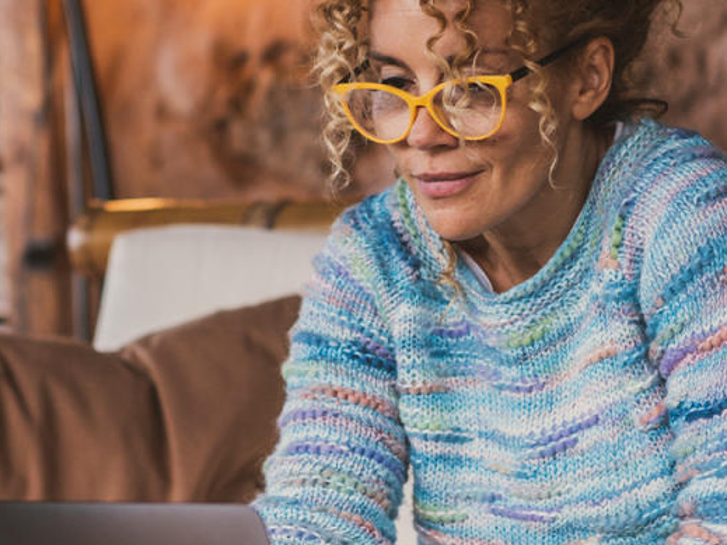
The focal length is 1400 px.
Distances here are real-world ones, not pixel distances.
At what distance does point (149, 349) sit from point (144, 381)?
0.19ft

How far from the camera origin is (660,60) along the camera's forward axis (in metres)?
2.93

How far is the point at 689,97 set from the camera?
9.80ft

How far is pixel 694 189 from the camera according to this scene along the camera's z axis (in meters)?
1.24

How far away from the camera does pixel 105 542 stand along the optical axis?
881 mm

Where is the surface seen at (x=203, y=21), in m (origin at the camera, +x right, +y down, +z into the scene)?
(-0.46, -0.73, 4.04)

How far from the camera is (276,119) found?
3.89m

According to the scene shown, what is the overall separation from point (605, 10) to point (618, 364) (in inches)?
13.3

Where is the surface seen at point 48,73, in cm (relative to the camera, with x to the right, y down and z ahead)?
(-95, -60, 420)

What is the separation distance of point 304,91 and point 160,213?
127cm

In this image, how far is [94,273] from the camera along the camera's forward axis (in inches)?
106

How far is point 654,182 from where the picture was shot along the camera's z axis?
1286mm

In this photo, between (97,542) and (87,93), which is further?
(87,93)

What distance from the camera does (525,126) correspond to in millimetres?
1270

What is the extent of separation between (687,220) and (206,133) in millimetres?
2921

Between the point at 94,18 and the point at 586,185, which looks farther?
the point at 94,18

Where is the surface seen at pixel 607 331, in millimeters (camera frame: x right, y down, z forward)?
(225, 54, 1300)

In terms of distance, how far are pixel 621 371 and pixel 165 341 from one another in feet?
2.74

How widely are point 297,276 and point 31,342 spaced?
1.40 feet

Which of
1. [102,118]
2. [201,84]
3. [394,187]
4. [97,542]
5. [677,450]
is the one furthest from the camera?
[201,84]

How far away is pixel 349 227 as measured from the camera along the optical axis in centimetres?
145

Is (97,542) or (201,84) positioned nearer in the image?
(97,542)

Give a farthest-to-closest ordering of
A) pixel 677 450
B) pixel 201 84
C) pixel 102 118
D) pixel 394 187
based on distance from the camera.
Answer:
pixel 201 84, pixel 102 118, pixel 394 187, pixel 677 450
